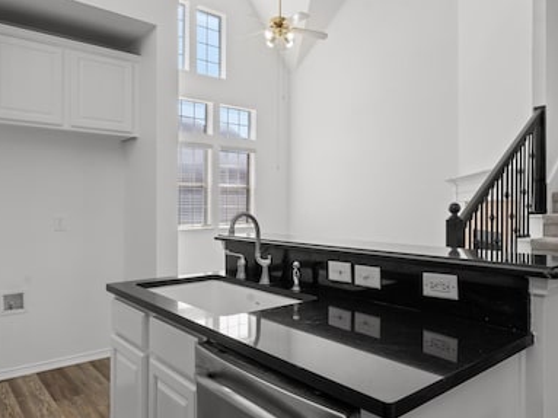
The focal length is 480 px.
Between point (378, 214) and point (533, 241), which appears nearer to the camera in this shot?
point (533, 241)

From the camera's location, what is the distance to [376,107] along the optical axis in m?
6.70

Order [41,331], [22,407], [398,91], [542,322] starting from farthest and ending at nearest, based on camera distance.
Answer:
[398,91] → [41,331] → [22,407] → [542,322]

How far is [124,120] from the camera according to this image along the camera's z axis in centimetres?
394

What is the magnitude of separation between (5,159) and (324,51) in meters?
5.20

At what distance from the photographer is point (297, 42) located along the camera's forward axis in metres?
7.69

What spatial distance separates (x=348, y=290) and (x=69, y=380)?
2785 millimetres

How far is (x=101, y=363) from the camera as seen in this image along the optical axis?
163 inches

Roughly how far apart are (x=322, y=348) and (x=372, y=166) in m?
5.73

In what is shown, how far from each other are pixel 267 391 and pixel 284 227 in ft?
23.4

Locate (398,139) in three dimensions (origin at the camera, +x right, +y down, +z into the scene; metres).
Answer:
(1.64, -0.96, 6.39)

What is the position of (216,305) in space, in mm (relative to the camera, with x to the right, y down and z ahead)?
(-315, 487, 2498)

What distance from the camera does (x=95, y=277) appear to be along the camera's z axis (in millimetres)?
4240

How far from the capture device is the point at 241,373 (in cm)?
139

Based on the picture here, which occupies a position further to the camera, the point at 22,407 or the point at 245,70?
the point at 245,70

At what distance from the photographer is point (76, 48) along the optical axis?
3657 mm

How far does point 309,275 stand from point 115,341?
993 millimetres

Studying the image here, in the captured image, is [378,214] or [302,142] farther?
[302,142]

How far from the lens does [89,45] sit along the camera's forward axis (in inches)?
146

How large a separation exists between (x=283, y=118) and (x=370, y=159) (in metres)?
2.04

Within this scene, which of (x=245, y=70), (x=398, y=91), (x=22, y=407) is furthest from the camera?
(x=245, y=70)

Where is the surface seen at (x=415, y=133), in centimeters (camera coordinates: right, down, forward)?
(180, -100, 611)

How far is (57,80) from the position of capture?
3.59 m
